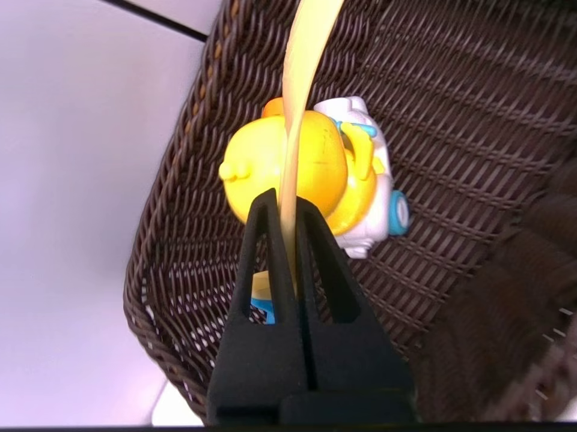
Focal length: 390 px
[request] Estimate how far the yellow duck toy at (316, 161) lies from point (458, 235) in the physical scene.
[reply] 12.1 centimetres.
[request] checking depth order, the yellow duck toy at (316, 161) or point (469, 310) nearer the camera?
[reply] The yellow duck toy at (316, 161).
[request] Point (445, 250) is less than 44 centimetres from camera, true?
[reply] Yes.
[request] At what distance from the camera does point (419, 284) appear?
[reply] 24.0 centimetres.
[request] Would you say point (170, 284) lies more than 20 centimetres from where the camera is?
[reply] Yes.
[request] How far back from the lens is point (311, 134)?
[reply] 15.0 centimetres.
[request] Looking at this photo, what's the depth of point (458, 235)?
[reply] 22.8 centimetres.
